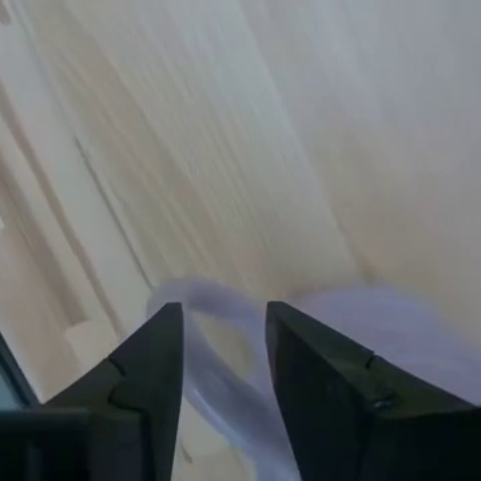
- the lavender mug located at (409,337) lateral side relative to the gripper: right
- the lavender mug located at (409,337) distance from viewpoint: 19 centimetres
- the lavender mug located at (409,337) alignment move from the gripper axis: 9 centimetres right / 5 centimetres down
